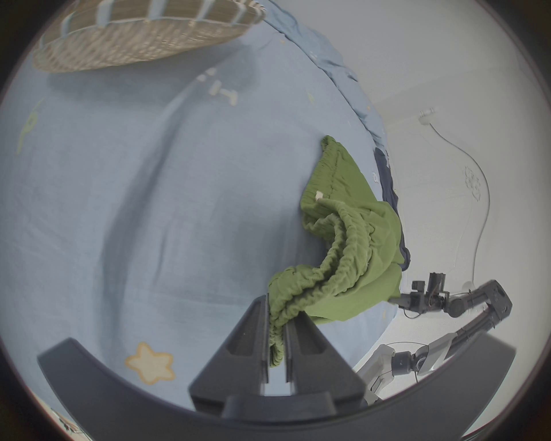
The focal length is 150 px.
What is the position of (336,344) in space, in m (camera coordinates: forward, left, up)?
(0.186, -0.098, -0.198)

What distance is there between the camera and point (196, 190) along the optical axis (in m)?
0.099

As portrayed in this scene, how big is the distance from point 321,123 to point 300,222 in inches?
8.54

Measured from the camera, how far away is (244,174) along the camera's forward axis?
0.128m

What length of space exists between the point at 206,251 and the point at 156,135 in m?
0.092

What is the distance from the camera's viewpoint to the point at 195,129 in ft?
0.329

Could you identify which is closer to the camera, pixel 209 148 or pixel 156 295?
pixel 156 295

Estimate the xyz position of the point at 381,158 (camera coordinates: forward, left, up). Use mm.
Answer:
(566, -489, 290)

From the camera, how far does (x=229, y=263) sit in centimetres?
10.9

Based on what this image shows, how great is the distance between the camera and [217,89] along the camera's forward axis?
0.374 feet

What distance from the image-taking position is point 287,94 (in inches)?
7.67

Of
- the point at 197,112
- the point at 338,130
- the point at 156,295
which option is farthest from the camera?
the point at 338,130

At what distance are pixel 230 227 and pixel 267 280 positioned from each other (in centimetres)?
5.7

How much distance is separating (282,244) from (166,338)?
125mm

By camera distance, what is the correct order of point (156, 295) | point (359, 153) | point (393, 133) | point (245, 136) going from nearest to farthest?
point (156, 295)
point (245, 136)
point (359, 153)
point (393, 133)

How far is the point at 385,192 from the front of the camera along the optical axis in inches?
20.82

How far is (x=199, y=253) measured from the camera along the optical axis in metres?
0.096

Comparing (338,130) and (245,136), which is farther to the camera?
(338,130)

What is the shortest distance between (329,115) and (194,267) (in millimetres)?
392

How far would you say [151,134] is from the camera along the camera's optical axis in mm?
77

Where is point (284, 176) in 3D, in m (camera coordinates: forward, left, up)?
(0.161, -0.010, 0.049)

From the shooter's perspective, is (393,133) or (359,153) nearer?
(359,153)

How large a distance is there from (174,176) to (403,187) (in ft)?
3.972
